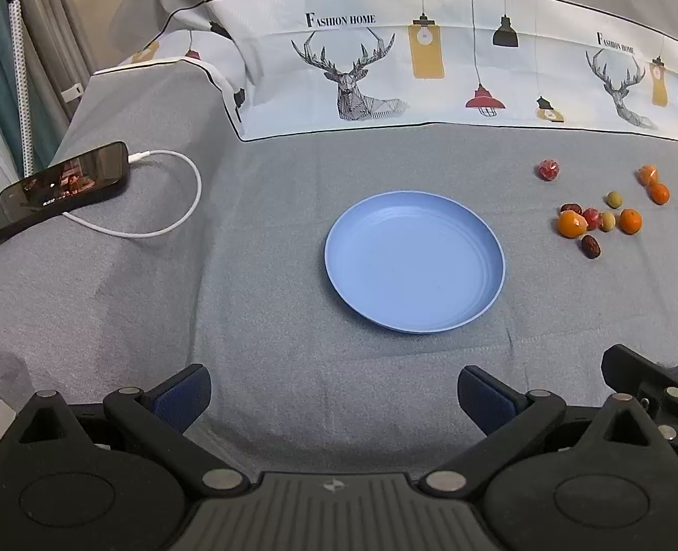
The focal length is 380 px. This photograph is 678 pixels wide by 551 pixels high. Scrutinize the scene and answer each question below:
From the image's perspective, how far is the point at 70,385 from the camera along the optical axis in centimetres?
21.0

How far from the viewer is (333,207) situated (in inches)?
19.38

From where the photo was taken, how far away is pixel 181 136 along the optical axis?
0.395 meters

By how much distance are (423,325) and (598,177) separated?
430mm

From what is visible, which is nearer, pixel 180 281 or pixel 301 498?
pixel 301 498

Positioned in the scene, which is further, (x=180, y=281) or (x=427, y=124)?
(x=427, y=124)

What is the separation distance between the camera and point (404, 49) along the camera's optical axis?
0.613 meters

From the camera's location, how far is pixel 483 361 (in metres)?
0.353

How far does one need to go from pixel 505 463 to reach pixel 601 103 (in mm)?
874

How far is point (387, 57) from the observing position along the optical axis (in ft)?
2.035

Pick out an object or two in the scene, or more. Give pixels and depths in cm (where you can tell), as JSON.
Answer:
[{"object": "white charging cable", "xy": [163, 231]}, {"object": "dark date", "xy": [590, 246], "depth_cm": 41.5}, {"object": "phone", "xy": [59, 186], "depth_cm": 28.6}, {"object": "empty blue plate", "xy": [415, 262], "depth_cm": 42.4}]

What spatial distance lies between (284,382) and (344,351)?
6.6 centimetres

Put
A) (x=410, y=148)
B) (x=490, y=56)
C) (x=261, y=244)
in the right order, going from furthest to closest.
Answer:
(x=490, y=56) → (x=410, y=148) → (x=261, y=244)

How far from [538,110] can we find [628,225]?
31.0cm

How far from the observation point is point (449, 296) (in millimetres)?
394

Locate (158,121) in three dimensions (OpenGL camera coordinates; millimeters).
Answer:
(-208, 178, -379)

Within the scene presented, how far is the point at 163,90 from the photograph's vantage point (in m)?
0.409

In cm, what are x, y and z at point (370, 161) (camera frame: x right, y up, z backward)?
(4.6, 17.0, -54.9)
